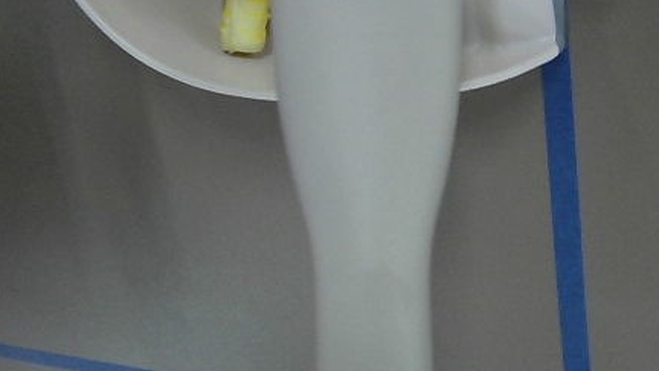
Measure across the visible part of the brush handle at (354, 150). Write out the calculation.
True size: about 2.6 cm
Endpoints: (288, 152), (450, 148)
Apparent size = sqrt((450 - 288)^2 + (152 - 148)^2) = 162 px
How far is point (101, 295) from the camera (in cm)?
39.8
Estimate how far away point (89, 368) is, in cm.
42.3
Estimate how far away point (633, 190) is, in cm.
24.5
